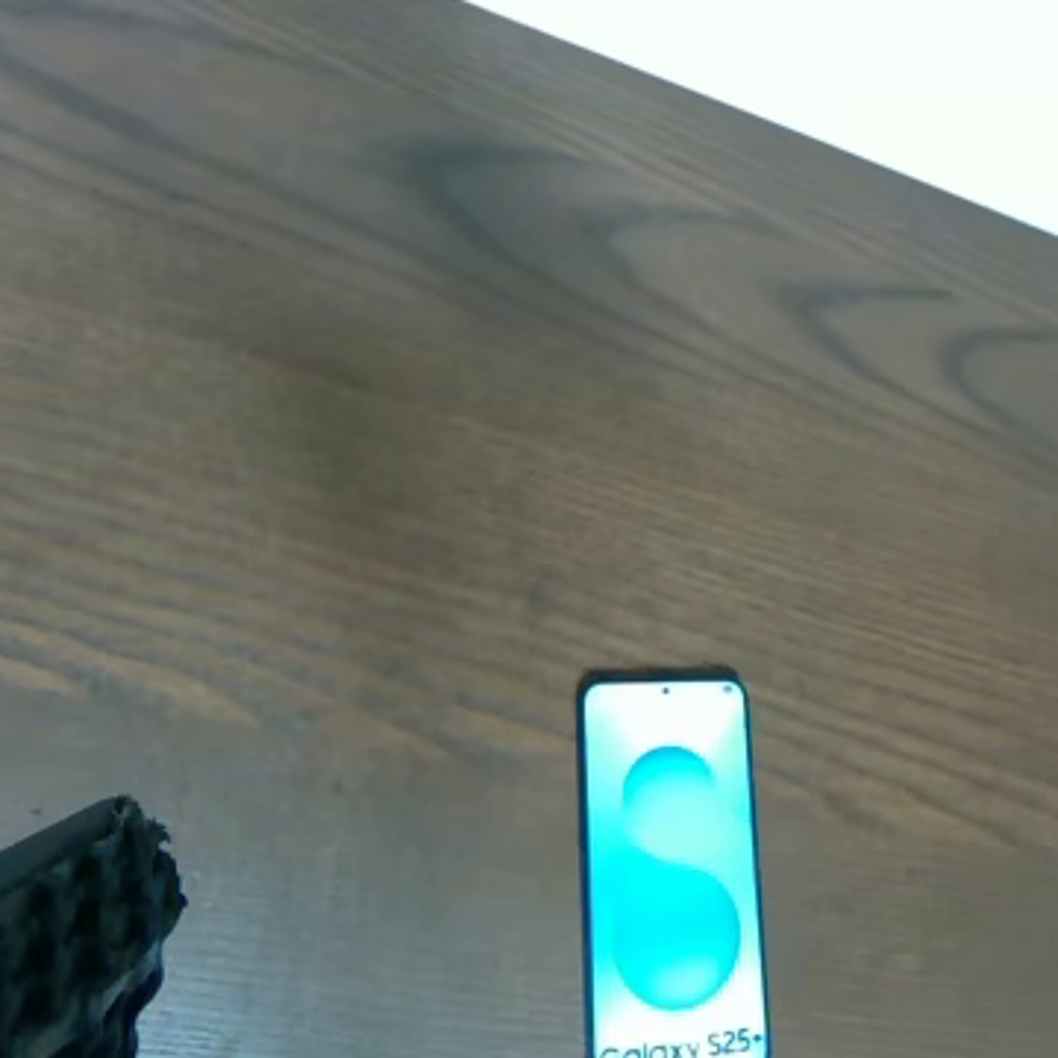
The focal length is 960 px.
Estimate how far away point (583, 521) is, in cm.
41.5
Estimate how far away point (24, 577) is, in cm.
33.8
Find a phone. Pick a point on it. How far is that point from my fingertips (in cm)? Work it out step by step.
Where the fingertips would meet: pixel (621, 868), depth ≈ 9.5 cm
Phone: pixel (665, 724), depth ≈ 39.7 cm
Ahead = object depth − fingertip depth = 39.7 − 9.5 = 30.2 cm
Right of the fingertips ≈ 1.5 cm
Down from the fingertips ≈ 4.7 cm
Distance = √(ahead² + right² + down²) = √(30.2² + 1.5² + 4.7²) = 30.6 cm
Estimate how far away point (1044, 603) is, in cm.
49.3
